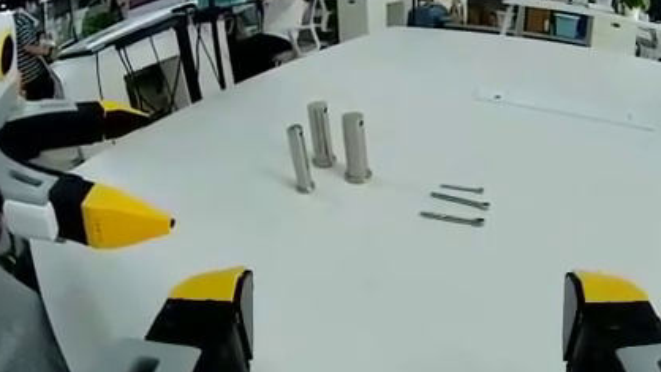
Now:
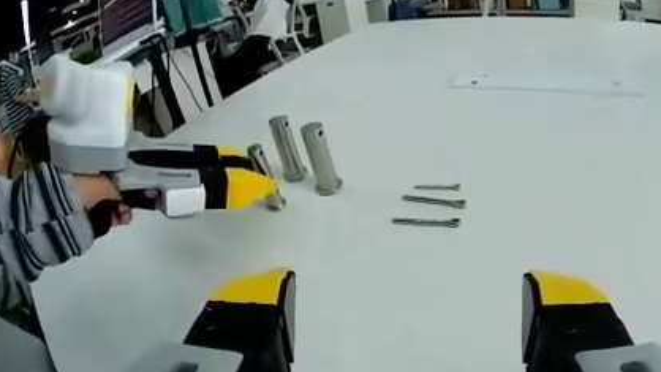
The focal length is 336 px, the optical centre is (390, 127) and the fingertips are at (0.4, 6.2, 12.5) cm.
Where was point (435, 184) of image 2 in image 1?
[461, 186]
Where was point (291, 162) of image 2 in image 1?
[323, 148]
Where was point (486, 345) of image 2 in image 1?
[510, 341]
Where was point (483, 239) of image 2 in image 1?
[505, 240]
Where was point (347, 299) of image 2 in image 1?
[373, 283]
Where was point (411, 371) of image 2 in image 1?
[436, 356]
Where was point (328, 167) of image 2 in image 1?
[361, 156]
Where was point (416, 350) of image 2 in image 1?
[441, 336]
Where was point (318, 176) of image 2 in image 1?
[350, 164]
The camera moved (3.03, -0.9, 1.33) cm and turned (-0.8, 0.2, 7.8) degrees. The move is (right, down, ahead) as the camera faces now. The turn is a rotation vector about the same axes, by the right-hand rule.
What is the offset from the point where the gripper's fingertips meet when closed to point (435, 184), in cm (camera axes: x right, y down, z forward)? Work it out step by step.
Match in image 1: (461, 186)
Lens distortion: small
With the camera's turn undone = (461, 186) rotated by (0.8, -0.2, -7.8) degrees = (467, 171)
Shift in x = 467 − 435 = 32 px
Pixels from centre = 467 − 390 = 77 px
Depth = (focal length × move right − pixels from centre × move ahead) / shift = (336 × 3.03 − 77 × 1.33) / 32 = (1018.08 − 102.41) / 32 = 915.67 / 32 = 28.6 cm
Right of the camera = (x − centre x) × depth / focal length = (435 − 390) × 28.6 / 336 = 3.8 cm
Down from the camera = (y − centre y) × depth / focal length = (184 − 127) × 28.6 / 336 = 4.9 cm
From the fingertips = (right, down, depth) − fingertips = (3.8, 4.9, 28.6) − (0.4, 6.2, 12.5) = (3.4, -1.3, 16.1) cm
Between the fingers? no
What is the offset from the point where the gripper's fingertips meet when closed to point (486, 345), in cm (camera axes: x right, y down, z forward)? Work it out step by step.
Match in image 1: (510, 341)
Lens distortion: too large to triangulate
Depth by eye ≈ 14.7 cm
Right of the camera ≈ 5.1 cm
Down from the camera ≈ 11.7 cm
From the fingertips = (right, down, depth) − fingertips = (5.1, 11.7, 14.7) − (0.4, 6.2, 12.5) = (4.7, 5.5, 2.2) cm
Between the fingers? no
